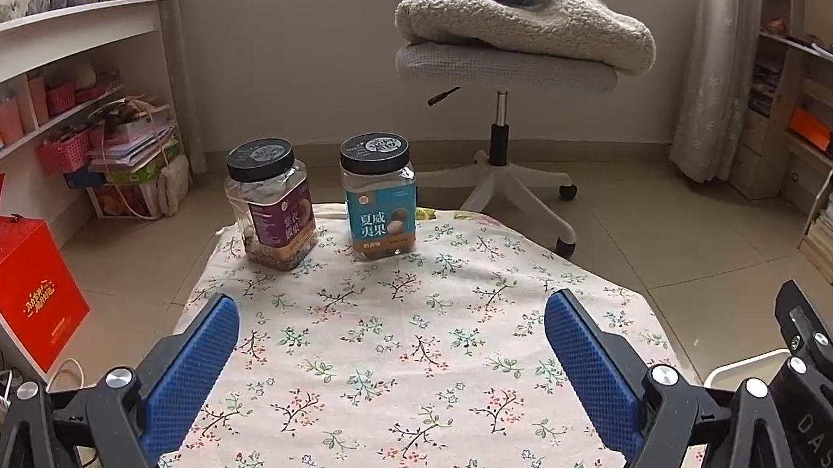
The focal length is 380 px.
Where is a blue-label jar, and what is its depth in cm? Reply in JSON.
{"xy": [376, 174], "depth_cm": 48.2}
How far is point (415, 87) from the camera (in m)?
1.338
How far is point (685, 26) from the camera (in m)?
1.136
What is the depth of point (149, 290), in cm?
85.0
